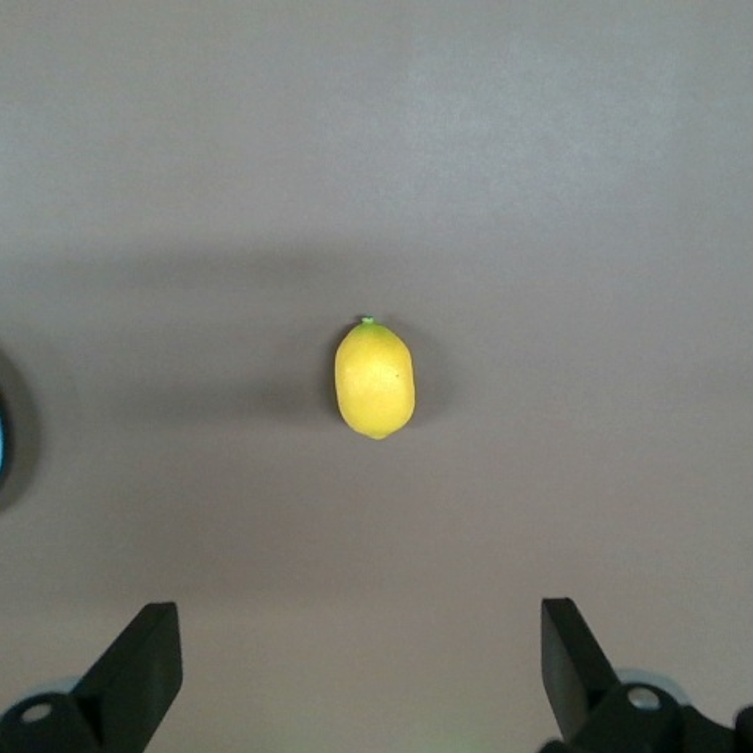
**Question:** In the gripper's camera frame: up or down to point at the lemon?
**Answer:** up

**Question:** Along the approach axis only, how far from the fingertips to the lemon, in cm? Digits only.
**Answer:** 28.8

